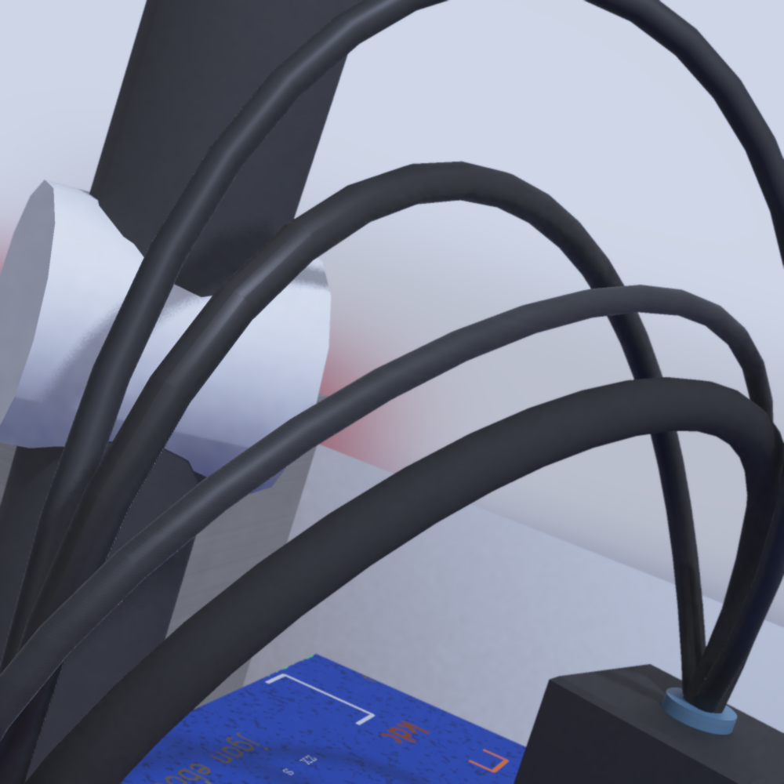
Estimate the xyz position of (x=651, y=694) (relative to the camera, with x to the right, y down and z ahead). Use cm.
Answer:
(8.8, 10.2, 54.8)

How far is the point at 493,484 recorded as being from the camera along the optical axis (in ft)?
1.142

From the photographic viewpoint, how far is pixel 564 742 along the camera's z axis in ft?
1.740

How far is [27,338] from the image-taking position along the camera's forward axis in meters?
0.425

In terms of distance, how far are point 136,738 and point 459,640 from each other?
323.3 centimetres

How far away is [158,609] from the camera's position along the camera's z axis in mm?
466

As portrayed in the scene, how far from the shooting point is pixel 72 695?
455 millimetres

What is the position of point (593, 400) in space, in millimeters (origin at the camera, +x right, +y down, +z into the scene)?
(47, 2, 376)

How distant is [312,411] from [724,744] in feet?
0.927

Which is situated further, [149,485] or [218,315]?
[149,485]

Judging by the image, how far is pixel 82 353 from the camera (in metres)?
0.422

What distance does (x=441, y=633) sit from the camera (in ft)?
11.479

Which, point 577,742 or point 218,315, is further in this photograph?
point 577,742

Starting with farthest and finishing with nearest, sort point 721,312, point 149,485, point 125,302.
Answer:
point 149,485
point 721,312
point 125,302

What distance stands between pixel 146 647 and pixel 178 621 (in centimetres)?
145.8

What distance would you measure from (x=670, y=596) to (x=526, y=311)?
14.037ft

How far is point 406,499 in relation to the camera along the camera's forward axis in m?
0.332

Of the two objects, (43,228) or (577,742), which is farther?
(577,742)

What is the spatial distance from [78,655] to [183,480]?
5.7 centimetres

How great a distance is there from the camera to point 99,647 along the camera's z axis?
1.493 ft

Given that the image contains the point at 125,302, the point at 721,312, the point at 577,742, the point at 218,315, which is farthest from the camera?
the point at 577,742

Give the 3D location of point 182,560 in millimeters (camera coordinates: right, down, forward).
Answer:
(-60, 49, 468)

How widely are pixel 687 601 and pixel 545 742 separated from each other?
0.068 m
